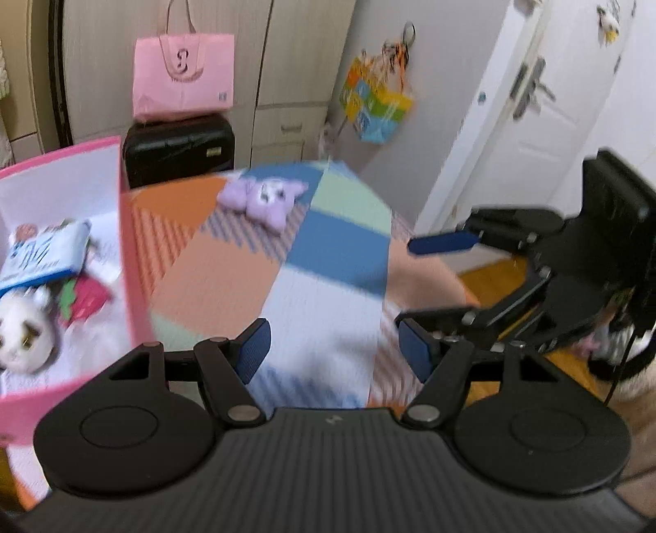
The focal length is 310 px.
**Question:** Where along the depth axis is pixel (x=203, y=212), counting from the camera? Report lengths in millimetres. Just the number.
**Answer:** 379

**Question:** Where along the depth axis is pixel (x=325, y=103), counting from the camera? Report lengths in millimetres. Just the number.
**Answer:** 1220

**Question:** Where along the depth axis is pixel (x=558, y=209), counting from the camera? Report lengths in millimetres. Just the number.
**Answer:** 1298

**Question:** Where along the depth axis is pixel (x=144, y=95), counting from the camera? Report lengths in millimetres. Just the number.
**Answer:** 671

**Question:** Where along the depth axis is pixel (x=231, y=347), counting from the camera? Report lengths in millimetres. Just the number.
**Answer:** 110

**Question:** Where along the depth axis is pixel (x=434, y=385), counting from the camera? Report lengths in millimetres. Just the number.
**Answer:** 70

